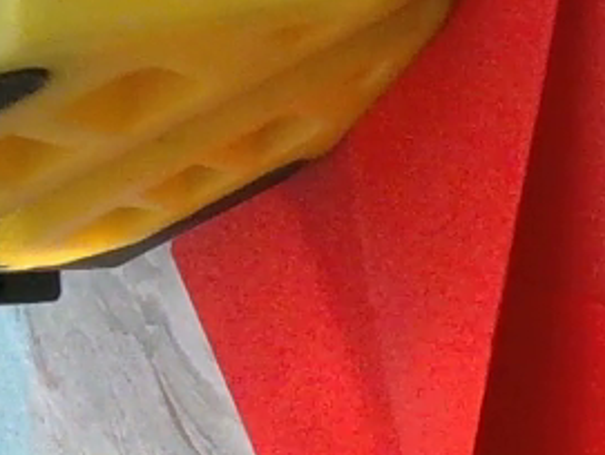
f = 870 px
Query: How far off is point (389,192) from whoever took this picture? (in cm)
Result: It's 10.0 cm away.
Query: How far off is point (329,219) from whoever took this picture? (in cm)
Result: It's 11.5 cm away.
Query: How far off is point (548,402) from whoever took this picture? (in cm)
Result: It's 8.1 cm away.
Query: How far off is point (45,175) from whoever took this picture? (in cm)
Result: It's 8.7 cm away.
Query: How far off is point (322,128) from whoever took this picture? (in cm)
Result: It's 10.4 cm away.
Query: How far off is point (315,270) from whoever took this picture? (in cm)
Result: It's 11.9 cm away.
